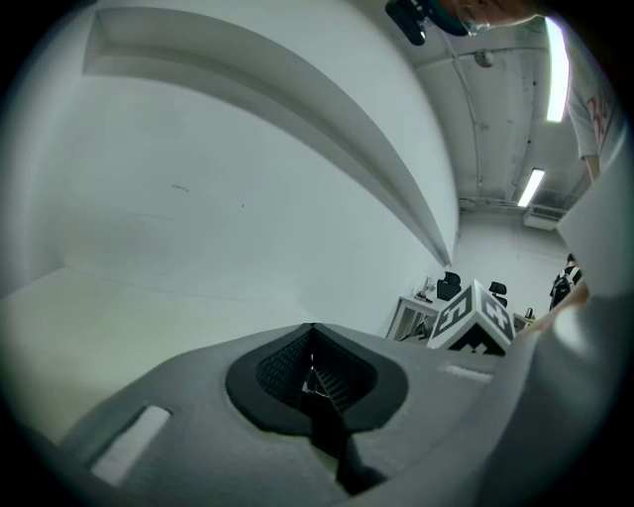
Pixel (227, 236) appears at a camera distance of 38.1 centimeters.
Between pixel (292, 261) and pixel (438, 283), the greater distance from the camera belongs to pixel (438, 283).
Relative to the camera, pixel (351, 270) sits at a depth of 73.3 centimeters.
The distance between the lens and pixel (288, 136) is 42.7 centimeters.
